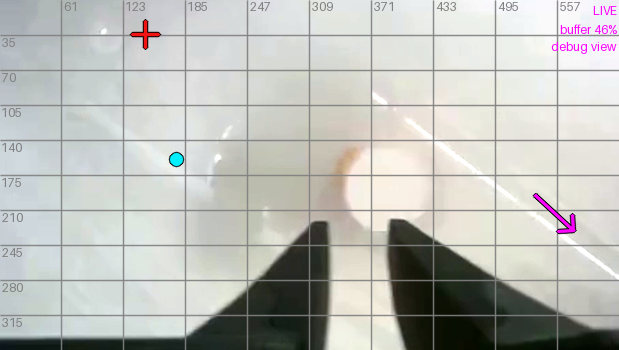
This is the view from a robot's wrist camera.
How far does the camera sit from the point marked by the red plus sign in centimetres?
19.5 centimeters
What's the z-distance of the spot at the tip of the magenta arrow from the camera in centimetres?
19.3 centimeters
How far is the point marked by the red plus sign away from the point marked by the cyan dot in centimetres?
5.6 centimeters
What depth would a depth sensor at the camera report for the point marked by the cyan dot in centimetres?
19.9 centimeters
